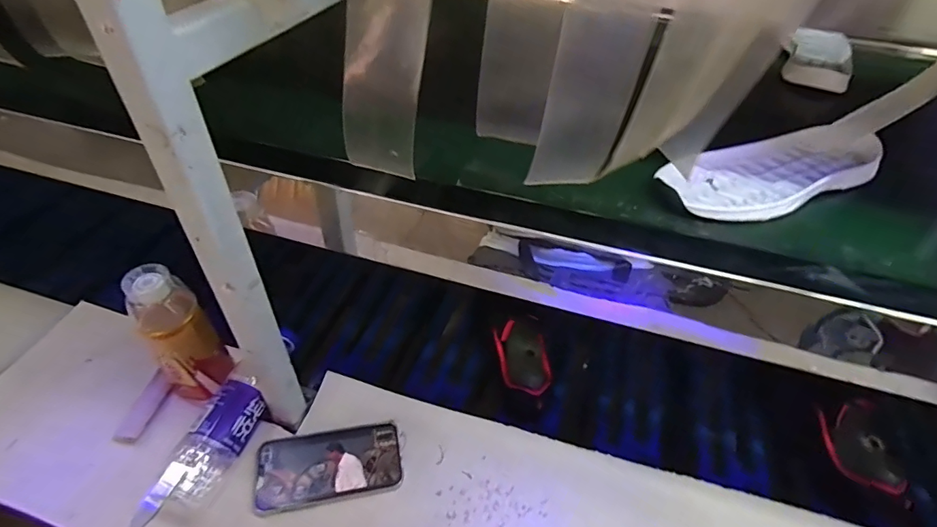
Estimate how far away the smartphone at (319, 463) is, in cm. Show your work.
Edge pixels: (255, 479), (401, 455)
Actual span across the view ≈ 17.2 cm
Span in pixels = √((401 − 255)² + (479 − 455)²) = 148 px
Focal length ≈ 470 px
Depth = focal length × actual span ÷ span in pixels = 470 × 17.2 ÷ 148 = 54.6 cm
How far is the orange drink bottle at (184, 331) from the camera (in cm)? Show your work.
Edge pixels: (134, 267), (211, 397)
Actual span across the view ≈ 17.7 cm
Span in pixels = √((211 − 134)² + (397 − 267)²) = 151 px
Depth = focal length × actual span ÷ span in pixels = 470 × 17.7 ÷ 151 = 55.1 cm
